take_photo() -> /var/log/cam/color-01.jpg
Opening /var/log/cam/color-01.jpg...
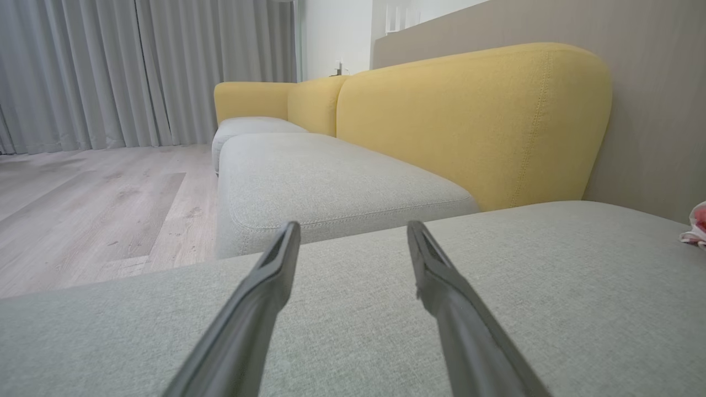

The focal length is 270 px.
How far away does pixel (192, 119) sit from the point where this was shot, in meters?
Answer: 2.99 m.
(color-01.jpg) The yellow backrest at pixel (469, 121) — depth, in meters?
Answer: 0.68 m.
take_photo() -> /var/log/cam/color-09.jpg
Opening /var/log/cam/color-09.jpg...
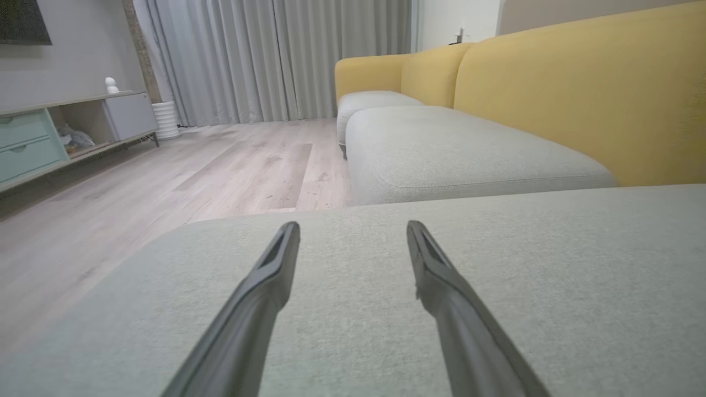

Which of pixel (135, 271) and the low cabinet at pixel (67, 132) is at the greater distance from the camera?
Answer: The low cabinet at pixel (67, 132).
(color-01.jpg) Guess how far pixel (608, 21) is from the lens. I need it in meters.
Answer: 0.63 m.
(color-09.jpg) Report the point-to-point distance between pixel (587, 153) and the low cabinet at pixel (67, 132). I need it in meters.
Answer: 2.81 m.
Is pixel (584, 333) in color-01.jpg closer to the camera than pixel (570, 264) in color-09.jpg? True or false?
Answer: True.
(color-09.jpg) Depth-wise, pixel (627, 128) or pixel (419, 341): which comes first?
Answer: Pixel (419, 341).
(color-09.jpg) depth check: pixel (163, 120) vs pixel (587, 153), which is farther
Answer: Pixel (163, 120).
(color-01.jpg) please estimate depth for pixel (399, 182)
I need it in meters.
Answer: 0.60 m.
